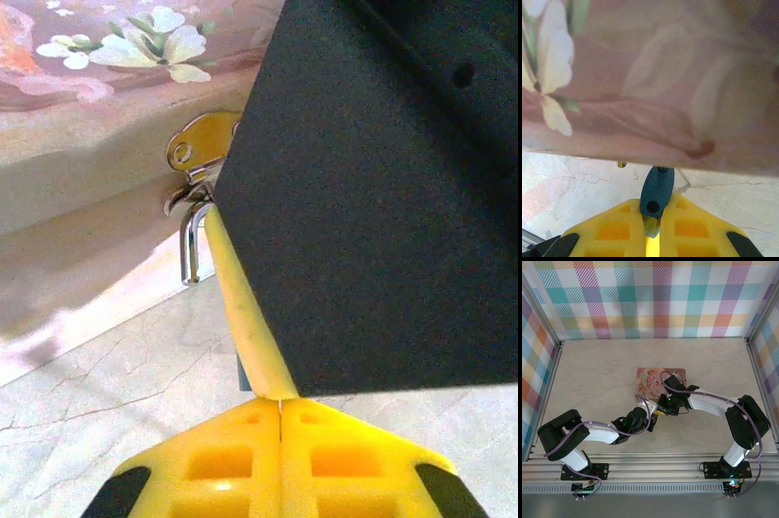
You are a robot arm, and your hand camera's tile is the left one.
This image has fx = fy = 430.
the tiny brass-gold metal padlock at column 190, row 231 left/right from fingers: Left: 24 millimetres.
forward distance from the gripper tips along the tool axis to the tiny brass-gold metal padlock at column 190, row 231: 38 millimetres.
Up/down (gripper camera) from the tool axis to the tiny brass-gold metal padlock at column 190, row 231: Up.
